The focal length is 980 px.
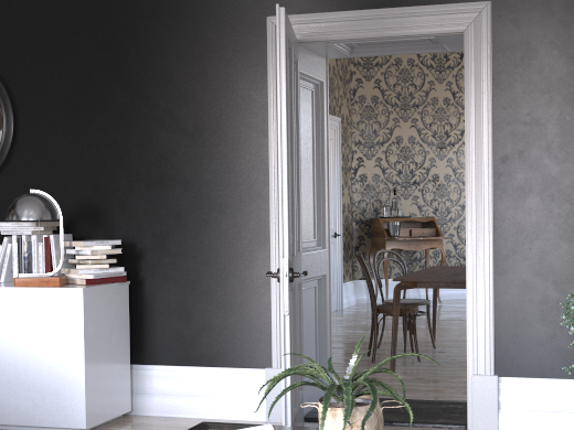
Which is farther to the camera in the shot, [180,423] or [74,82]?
[74,82]

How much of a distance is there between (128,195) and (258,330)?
1.24 meters

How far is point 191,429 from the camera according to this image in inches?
135

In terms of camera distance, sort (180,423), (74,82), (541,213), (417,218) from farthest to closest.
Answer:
(417,218)
(74,82)
(180,423)
(541,213)

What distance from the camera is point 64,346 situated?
590cm

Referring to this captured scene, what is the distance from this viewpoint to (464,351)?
892 cm

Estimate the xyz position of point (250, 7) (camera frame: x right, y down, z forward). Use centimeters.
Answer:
(-23, -130, 618)

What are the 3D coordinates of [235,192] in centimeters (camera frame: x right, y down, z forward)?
(-32, -14, 623)

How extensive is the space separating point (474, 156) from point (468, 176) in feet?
0.42

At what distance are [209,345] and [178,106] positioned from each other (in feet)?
5.08

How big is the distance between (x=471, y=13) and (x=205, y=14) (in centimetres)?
170

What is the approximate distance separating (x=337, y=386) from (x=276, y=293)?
339cm

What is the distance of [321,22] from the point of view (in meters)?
6.02

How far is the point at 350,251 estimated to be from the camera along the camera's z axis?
44.3ft

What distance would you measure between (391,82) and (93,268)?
8.39m

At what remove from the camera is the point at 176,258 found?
6.37 meters

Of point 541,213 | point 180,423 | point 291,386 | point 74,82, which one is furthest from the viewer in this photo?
point 74,82

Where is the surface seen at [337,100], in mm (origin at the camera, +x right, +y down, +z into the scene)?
(670, -1511, 12989)

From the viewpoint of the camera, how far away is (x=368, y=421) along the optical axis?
2.81 m

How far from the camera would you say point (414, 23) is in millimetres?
5837

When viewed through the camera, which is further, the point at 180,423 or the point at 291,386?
the point at 180,423

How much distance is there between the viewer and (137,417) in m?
6.37

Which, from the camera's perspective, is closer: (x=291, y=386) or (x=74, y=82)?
(x=291, y=386)
